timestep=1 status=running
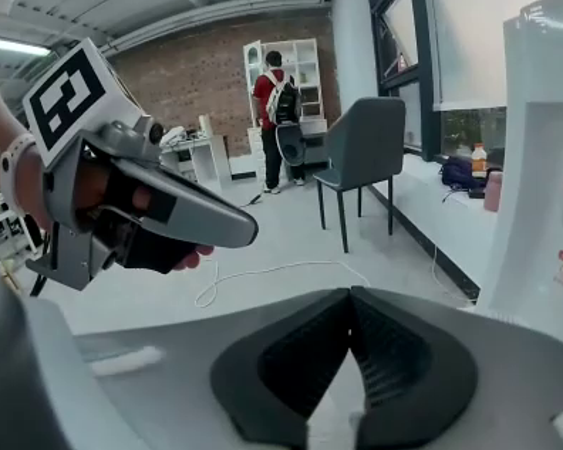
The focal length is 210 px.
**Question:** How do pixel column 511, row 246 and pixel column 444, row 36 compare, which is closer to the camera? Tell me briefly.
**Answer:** Pixel column 511, row 246.

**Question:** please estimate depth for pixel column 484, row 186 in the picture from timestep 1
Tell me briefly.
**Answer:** 0.64 m or so.

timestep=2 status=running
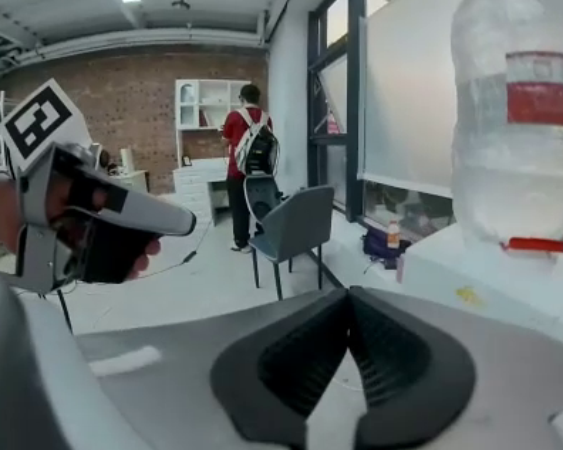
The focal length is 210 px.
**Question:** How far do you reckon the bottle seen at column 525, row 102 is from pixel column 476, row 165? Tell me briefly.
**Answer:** Just about 0.12 m.

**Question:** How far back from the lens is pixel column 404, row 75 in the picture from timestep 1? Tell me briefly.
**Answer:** 1.23 m, roughly.

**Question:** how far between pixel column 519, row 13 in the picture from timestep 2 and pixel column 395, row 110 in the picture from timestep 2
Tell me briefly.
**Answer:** About 1.13 m, straight-line.

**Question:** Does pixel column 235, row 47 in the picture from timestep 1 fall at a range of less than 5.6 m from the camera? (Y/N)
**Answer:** Y

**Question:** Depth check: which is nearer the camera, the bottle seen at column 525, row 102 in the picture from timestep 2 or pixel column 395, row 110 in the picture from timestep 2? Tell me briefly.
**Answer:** The bottle seen at column 525, row 102 in the picture from timestep 2 is nearer.

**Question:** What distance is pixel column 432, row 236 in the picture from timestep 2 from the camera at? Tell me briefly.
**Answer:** It's roughly 0.36 m from the lens.

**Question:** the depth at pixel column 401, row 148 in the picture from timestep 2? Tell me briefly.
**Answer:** About 1.09 m.

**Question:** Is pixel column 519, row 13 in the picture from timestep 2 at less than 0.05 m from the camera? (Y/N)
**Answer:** N

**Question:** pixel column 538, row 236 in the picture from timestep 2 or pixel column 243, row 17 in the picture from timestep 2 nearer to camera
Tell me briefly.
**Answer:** Pixel column 538, row 236 in the picture from timestep 2.

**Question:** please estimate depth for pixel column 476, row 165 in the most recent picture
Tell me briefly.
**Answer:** The camera is 0.22 m from pixel column 476, row 165 in the most recent picture.

